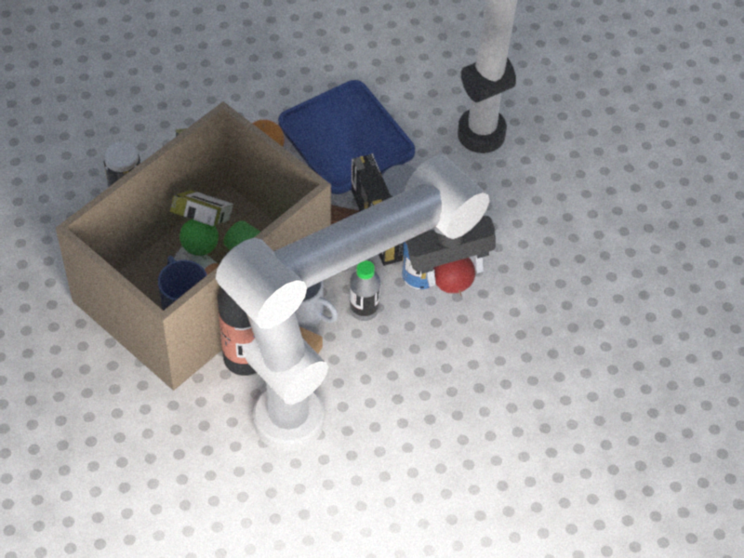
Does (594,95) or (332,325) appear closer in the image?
(332,325)

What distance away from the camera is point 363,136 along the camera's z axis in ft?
10.220

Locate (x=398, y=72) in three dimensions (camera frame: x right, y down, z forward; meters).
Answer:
(0.051, -0.402, 3.211)

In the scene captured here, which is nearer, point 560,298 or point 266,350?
point 266,350

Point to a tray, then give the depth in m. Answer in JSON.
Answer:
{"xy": [345, 133], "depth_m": 3.118}

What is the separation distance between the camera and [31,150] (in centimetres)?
308.2

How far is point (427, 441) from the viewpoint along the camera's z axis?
2.756m

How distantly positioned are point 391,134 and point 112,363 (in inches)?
27.56

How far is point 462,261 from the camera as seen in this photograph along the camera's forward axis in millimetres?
2808

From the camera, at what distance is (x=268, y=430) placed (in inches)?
107.11

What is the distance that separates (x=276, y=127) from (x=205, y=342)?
47.9 cm

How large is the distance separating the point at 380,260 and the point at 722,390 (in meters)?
0.638

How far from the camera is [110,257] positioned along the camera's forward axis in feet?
9.436

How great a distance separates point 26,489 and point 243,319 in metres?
0.449

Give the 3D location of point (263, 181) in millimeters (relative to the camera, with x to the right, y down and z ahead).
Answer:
(-192, -172, 2927)

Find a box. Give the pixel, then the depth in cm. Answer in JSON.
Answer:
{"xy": [201, 207], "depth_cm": 283.3}

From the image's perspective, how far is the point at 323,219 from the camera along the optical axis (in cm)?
283.8

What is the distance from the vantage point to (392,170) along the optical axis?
3030 mm

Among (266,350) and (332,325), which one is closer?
(266,350)
